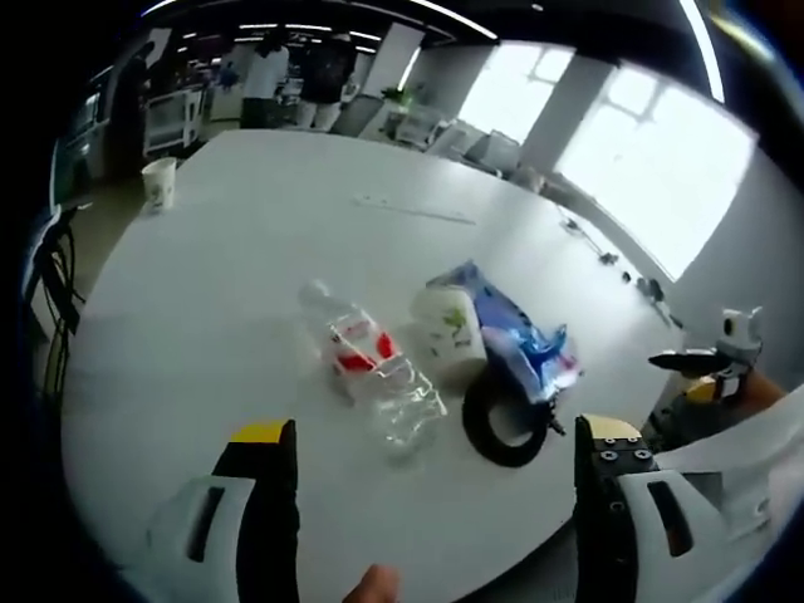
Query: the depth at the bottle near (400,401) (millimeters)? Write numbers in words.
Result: Two hundred thirty-nine millimetres
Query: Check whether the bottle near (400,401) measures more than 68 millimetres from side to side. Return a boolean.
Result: False
